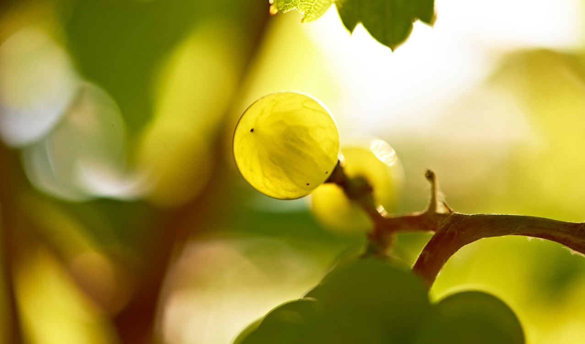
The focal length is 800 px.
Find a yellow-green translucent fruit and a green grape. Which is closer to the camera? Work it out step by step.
Yellow-green translucent fruit: pixel (286, 145), depth: about 11.9 cm
Green grape: pixel (376, 296), depth: about 9.7 cm
Comparison: 9.7 < 11.9
Closer: green grape
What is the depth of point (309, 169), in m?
0.121
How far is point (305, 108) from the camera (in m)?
0.119
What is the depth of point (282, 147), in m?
0.119
